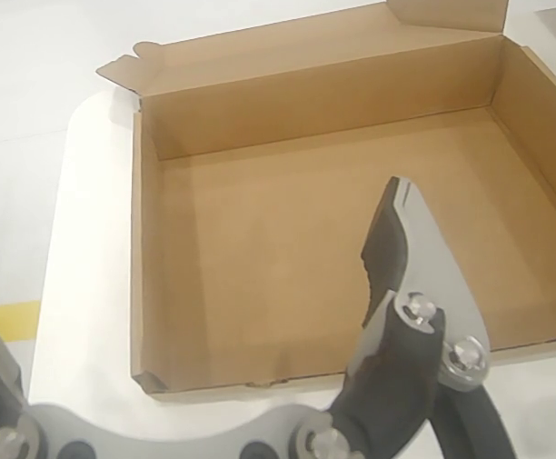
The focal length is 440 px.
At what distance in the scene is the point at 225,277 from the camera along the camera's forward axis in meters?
0.34

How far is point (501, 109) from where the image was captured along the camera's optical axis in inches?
16.06

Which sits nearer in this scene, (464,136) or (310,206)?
(310,206)

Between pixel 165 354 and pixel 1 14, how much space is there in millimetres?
2311

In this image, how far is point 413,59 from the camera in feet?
1.24

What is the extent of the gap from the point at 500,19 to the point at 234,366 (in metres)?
0.36

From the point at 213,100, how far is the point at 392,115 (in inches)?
6.36

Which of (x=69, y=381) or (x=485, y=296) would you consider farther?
(x=485, y=296)

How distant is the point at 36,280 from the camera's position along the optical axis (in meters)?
1.12

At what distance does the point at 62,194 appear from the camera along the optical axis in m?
0.38

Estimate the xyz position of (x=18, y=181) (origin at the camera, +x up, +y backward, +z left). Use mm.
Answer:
(144, -1285, 842)

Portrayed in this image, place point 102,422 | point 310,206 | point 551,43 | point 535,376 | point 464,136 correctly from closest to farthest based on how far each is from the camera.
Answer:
point 102,422, point 535,376, point 310,206, point 464,136, point 551,43

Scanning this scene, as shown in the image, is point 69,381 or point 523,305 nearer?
point 69,381

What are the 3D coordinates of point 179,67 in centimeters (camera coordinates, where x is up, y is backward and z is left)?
(20.3, -52.1, 12.0)

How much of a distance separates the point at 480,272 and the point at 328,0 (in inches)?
65.37

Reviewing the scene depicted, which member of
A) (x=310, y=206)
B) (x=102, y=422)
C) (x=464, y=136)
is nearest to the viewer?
(x=102, y=422)

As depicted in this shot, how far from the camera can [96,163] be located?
39.5cm

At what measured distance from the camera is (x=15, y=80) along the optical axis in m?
1.55

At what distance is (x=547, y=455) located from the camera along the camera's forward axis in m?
0.29

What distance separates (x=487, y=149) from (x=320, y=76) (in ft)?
0.49

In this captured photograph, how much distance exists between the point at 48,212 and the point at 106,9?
111.0cm

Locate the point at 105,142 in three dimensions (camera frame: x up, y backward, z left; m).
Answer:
(0.086, -0.411, 0.171)

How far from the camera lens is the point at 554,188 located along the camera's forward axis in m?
0.37
